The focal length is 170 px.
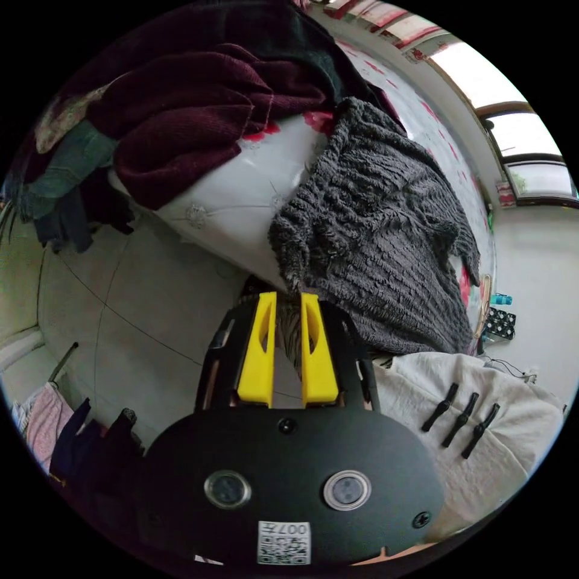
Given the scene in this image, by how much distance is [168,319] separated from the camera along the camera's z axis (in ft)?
2.923

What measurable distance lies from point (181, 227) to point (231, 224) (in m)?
0.083

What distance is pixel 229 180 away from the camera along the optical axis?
0.646 feet

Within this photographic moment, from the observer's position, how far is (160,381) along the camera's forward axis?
868 mm

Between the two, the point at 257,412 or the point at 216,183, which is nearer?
the point at 257,412

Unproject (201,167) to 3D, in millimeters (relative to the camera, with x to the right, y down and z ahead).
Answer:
(-120, -167, 167)

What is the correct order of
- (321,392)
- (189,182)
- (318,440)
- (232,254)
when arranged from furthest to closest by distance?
(232,254)
(189,182)
(321,392)
(318,440)

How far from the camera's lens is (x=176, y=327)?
2.989 ft

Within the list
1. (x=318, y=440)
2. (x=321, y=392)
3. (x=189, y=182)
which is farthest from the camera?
(x=189, y=182)

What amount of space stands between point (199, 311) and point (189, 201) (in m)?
0.905

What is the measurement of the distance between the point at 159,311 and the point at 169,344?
0.710 feet

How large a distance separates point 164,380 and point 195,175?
126.8 cm

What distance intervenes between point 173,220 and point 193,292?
850mm

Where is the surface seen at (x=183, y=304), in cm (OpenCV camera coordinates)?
(-66.4, 5.9, 92.0)

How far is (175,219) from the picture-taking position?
20.2 centimetres

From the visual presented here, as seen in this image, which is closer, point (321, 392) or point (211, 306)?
point (321, 392)

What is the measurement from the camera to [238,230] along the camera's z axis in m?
0.219

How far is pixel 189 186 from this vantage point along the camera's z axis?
0.588 ft

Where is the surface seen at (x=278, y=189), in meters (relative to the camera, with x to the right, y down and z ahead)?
(-0.019, -0.154, 0.221)

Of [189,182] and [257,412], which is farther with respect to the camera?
[189,182]

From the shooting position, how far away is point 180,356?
0.924 meters

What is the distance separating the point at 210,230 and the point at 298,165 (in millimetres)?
175

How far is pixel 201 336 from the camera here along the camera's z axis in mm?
966
